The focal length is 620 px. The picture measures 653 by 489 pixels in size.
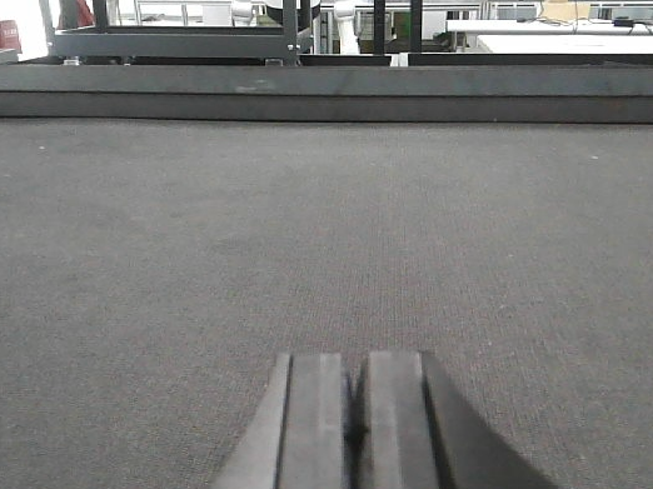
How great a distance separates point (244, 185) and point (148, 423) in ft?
1.240

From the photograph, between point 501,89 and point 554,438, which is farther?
point 501,89

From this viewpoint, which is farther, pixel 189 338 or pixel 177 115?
pixel 177 115

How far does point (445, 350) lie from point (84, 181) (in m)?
0.476

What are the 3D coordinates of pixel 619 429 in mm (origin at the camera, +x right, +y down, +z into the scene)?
(145, 91, 306)

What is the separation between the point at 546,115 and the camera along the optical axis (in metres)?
0.872

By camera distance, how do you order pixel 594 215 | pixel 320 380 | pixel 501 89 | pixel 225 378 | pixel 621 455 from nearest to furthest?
pixel 320 380, pixel 621 455, pixel 225 378, pixel 594 215, pixel 501 89

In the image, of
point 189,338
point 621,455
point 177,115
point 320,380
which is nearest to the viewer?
point 320,380

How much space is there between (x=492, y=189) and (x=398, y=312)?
270mm

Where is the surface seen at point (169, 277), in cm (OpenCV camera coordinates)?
(-11.8, 2.4, 47.3)

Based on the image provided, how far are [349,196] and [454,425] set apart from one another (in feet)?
1.772

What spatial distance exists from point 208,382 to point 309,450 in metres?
0.276

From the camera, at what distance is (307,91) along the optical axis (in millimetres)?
904

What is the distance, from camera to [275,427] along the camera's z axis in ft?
0.305

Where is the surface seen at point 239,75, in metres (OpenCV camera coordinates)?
(-0.128, -0.249, 0.910)

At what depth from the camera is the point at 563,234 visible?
525mm

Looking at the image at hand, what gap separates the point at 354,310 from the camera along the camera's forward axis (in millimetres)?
419

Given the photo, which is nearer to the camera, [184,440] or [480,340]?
[184,440]

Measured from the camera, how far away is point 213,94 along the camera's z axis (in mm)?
926

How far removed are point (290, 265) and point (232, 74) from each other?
1.689ft

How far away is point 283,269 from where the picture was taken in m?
0.479

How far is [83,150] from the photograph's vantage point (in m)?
0.799

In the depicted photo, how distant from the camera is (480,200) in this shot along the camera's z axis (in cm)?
60.4
